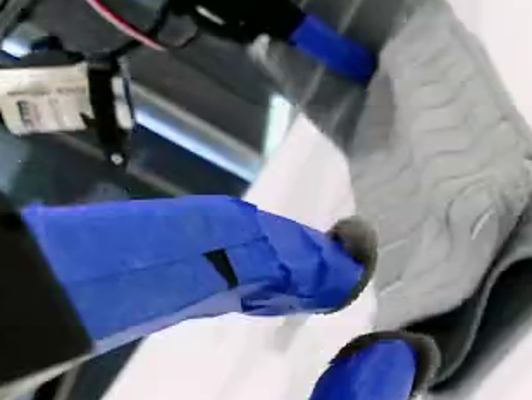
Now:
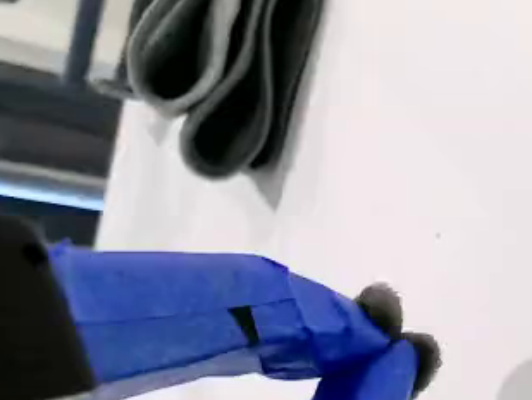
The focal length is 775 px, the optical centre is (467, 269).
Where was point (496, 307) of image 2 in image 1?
out of view
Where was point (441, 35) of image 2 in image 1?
out of view
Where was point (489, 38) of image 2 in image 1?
out of view
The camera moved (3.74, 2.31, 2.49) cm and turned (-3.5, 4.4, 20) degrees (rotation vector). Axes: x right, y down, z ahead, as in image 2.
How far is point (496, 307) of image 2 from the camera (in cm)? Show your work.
Same point in image 1: out of view, so can't triangulate
Estimated depth ≈ 16.1 cm
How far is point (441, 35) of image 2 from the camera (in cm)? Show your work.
Same point in image 1: out of view, so can't triangulate
Estimated depth ≈ 19.7 cm
